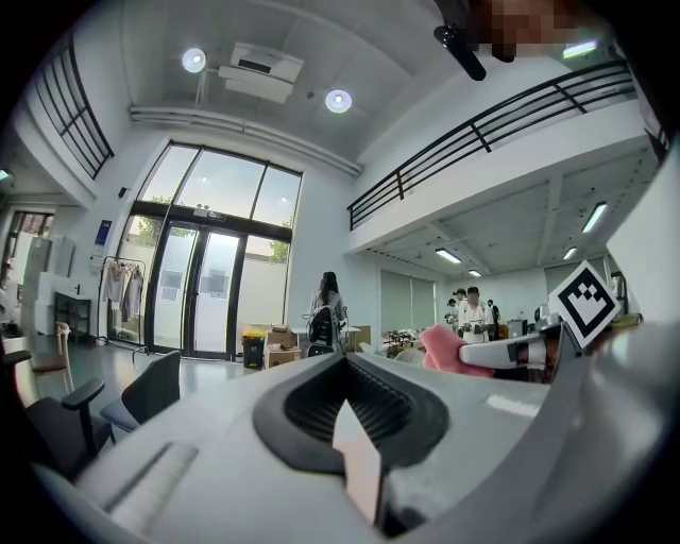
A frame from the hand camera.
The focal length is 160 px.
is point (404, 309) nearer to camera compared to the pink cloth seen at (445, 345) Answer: no
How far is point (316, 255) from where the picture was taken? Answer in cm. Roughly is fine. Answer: I'd say 309 cm.
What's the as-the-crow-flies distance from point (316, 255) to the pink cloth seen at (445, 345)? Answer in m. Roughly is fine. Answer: Close to 3.01 m.
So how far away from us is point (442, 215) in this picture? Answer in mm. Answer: The depth is 1840 mm.
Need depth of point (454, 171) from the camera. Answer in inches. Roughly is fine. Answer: Depth: 61 in.
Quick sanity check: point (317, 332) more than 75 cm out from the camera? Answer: yes
